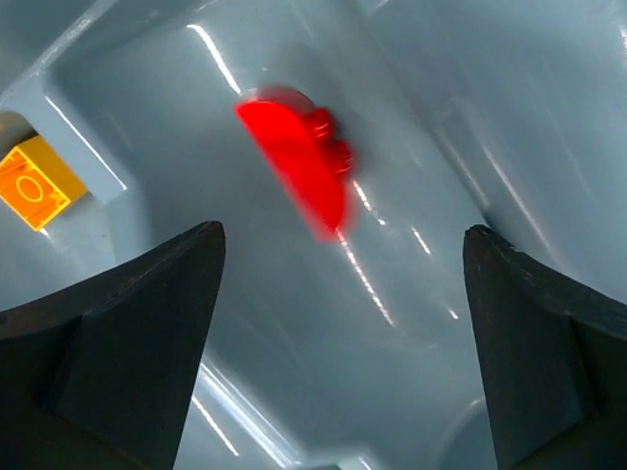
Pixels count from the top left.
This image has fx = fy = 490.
(1) If the orange-yellow lego at (33, 183) slid a bit leftward in the camera's view, would the room between it and the gripper become larger or smaller?
Solution: larger
(2) Suppose the orange-yellow lego at (33, 183) moved straight down the image without any sideways drift. Would it end up in the right half of the frame?
Solution: no
